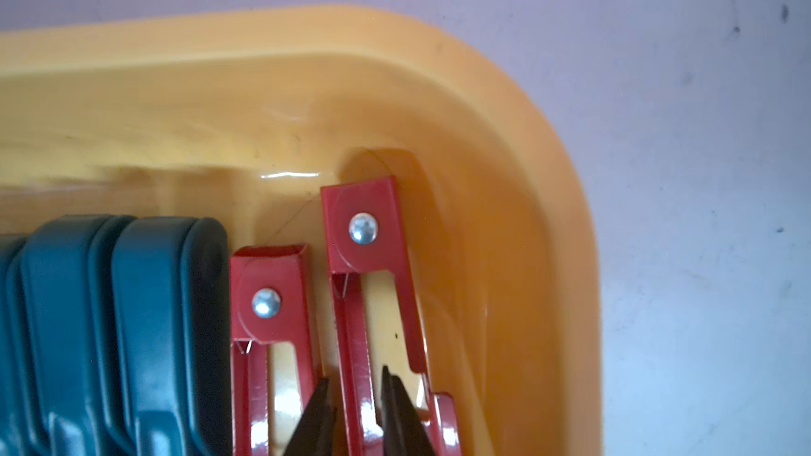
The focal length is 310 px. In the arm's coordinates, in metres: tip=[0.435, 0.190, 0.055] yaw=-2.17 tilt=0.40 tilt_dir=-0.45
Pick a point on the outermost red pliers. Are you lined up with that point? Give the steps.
Outermost red pliers: at (367, 208)
Going straight down, the gripper lands at: (372, 351)
Error right in the image ≈ -0.002 m
Error up in the image ≈ 0.052 m
Image right, in the arm's axes = (cos(yaw), sin(yaw)) = (cos(-2.17), sin(-2.17)) = (-0.564, -0.826)
Image up, in the arm's axes = (-sin(yaw), cos(yaw)) = (0.826, -0.564)
Move = error right × image right + error up × image up = -0.002 × (-0.564, -0.826) + 0.052 × (0.826, -0.564) = (0.044, -0.028) m
Goal = tip + move = (0.435, 0.190) + (0.044, -0.028) = (0.479, 0.162) m
Length of the move = √(0.044² + (-0.028)²) = 0.052 m
Lined up (within 0.02 m)? 0.052 ≥ 0.02, so no
